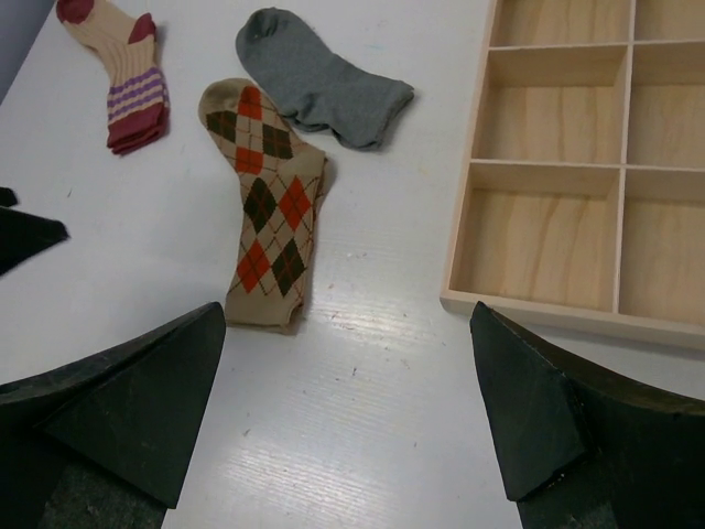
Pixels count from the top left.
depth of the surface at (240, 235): 16.9 inches.
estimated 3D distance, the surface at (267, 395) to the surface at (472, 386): 6.9 inches.
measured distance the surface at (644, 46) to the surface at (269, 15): 15.3 inches.
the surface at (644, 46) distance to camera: 13.0 inches.
